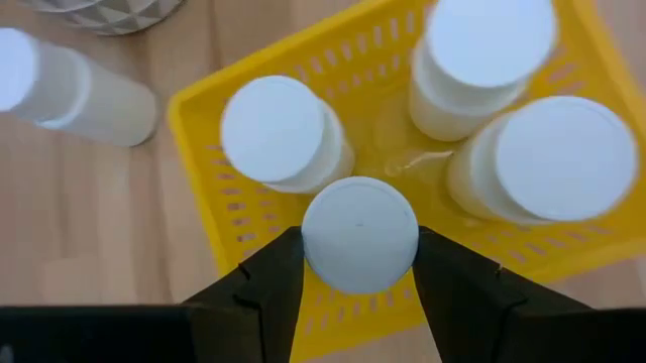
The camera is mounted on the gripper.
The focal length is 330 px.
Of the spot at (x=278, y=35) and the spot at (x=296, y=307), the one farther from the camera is the spot at (x=278, y=35).
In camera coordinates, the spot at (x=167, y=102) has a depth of 196 mm.
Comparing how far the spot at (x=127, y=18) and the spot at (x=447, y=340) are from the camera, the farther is the spot at (x=127, y=18).
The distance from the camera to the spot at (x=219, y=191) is 131 mm.
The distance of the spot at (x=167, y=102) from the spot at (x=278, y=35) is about 78 mm.
